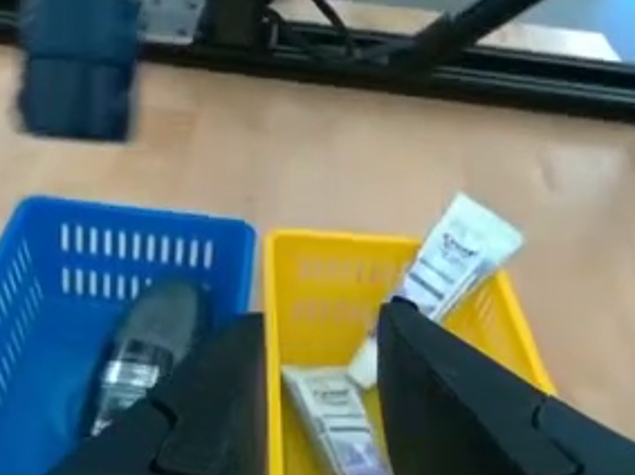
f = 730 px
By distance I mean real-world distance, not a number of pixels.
Measure how far the point at x=568, y=157 and the point at x=544, y=234 are from each other. 10.6 cm
Let me know whether the point at x=3, y=455 is farther from the camera than 12 cm. yes
Could you figure out which of the point at x=39, y=413 and the point at x=544, y=234 is farther away? the point at x=544, y=234
Depth reading at the point at x=490, y=283? 35.0 cm
What is the depth value of the point at x=568, y=157? 55.3 cm
